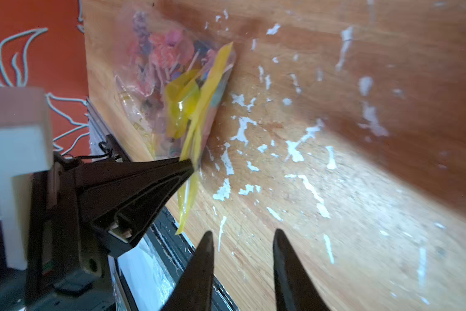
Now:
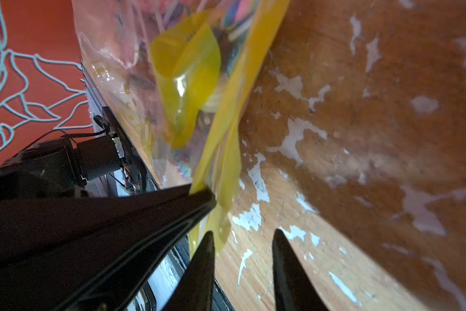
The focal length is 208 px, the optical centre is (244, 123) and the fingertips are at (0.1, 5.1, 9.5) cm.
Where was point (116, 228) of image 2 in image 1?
[144, 174]
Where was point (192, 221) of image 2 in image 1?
[181, 178]
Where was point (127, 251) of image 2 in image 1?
[151, 183]
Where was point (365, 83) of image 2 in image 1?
[267, 94]
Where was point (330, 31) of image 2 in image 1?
[252, 72]
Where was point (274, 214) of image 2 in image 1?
[237, 181]
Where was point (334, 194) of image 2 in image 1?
[263, 155]
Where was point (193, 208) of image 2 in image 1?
[181, 167]
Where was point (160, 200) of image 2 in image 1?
[164, 163]
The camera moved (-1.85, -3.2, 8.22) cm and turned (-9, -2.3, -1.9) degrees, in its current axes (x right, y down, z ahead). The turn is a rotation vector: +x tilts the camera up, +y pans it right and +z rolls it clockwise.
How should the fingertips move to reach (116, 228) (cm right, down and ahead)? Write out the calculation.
In image 1: (144, 174)
Lens distortion: small
With the camera's turn undone = (144, 174) rotated by (9, 2.3, 1.9) degrees = (155, 137)
Disparity in y = 137 - 228 = -91 px
Pixels from centre = 137 - 123 = 14 px
Depth = (focal length * move down - pixels from centre * move ahead) / disparity = (208 * (-3.2) - 14 * 8.22) / (-91) = (-665.6 - 115.08) / (-91) = -780.68 / (-91) = 8.6 cm
Right of the camera: about -5.3 cm
Down from the camera: about 4.1 cm
Offset = (right, down, depth) - fingertips = (-5.3, 4.1, 8.6) - (0.1, 5.1, 9.5) = (-5.4, -1.0, -0.9) cm
Would closing now pinch that exact spot? no
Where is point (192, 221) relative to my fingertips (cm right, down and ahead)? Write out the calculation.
In image 1: (181, 178)
Lens distortion: small
With the camera's turn undone = (181, 178) rotated by (9, 2.3, 1.9) degrees = (190, 142)
Disparity in y = 142 - 221 = -79 px
Pixels from centre = 142 - 123 = 19 px
Depth = (focal length * move down - pixels from centre * move ahead) / disparity = (208 * (-3.2) - 19 * 8.22) / (-79) = (-665.6 - 156.18) / (-79) = -821.78 / (-79) = 10.4 cm
Right of the camera: about -2.6 cm
Down from the camera: about 4.6 cm
Offset = (right, down, depth) - fingertips = (-2.6, 4.6, 10.4) - (0.1, 5.1, 9.5) = (-2.7, -0.5, 0.9) cm
Would closing now pinch that exact spot? maybe
